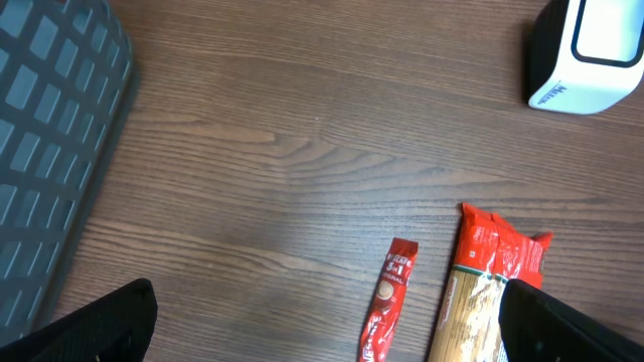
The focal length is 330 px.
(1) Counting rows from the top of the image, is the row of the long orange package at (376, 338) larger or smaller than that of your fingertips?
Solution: The row number is larger for the long orange package at (376, 338).
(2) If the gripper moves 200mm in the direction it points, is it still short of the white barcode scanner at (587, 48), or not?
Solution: Yep.
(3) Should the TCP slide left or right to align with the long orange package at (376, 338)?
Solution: Compared with the jaws, the long orange package at (376, 338) is off to the right.
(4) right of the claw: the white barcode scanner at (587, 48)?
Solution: Yep.
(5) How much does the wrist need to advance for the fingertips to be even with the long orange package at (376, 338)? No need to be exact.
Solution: The long orange package at (376, 338) lies ahead of the gripper tips, along the gripper axis, by 14cm.
